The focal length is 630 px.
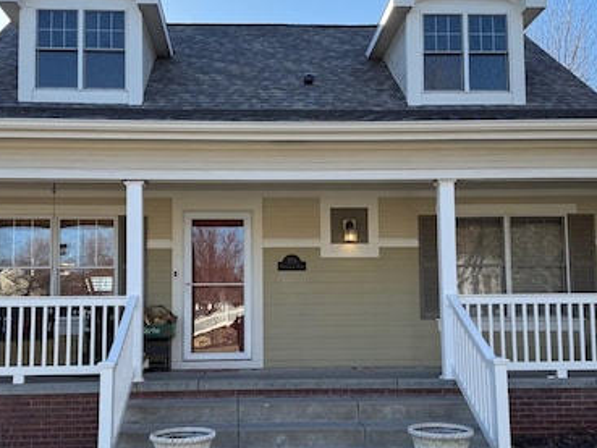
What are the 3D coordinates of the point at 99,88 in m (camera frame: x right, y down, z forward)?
(-2.72, -1.85, 8.55)

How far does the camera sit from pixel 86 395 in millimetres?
6372

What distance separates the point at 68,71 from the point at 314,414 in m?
5.65

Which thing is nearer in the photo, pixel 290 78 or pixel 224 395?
pixel 224 395

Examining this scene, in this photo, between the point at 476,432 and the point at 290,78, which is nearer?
the point at 476,432

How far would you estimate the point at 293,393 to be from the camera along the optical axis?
6.78m

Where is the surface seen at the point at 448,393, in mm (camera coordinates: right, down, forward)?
(1635, 1853, 6814)

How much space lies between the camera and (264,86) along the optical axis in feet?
30.7

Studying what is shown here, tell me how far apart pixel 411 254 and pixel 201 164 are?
11.4 feet

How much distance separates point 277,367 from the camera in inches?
333

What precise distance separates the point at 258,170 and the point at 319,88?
2777 millimetres

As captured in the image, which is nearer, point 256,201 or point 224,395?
point 224,395

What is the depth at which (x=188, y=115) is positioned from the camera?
7.39 meters

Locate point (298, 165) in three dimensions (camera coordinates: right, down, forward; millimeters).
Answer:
(-5, -659, 7201)

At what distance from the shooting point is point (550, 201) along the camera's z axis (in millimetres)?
9206

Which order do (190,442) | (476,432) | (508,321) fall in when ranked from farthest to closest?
(508,321), (476,432), (190,442)

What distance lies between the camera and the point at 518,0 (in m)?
9.20

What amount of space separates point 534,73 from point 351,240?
4070mm

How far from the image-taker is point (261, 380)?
6.87 m

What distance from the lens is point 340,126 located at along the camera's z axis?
697 cm

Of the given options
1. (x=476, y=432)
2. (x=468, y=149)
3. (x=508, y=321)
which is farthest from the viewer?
(x=508, y=321)

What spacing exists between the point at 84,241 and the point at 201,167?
259cm

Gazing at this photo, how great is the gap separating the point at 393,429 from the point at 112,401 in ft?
8.95
